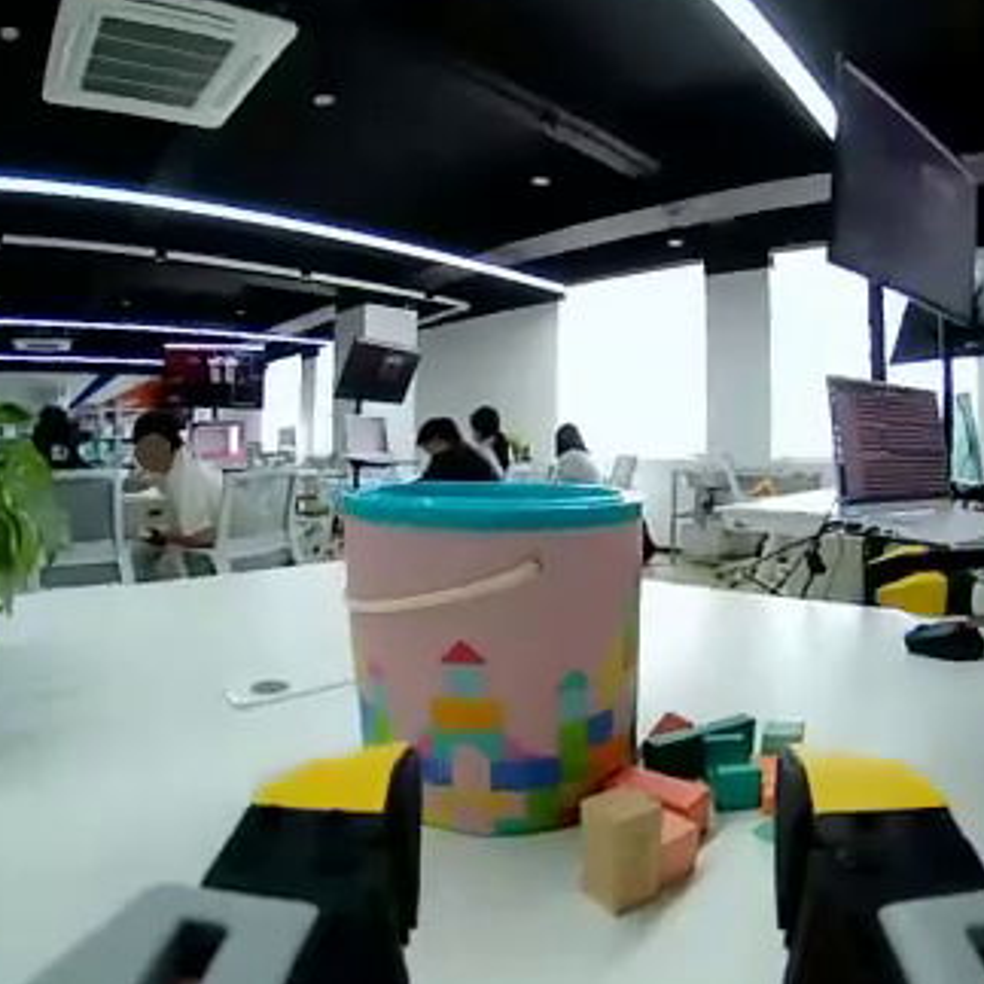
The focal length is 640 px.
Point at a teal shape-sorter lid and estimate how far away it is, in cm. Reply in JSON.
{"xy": [400, 504], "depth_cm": 34.1}
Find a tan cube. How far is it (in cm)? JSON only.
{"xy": [616, 817], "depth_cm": 27.0}
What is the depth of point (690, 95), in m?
3.08
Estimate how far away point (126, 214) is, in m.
3.74
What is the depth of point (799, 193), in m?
3.96
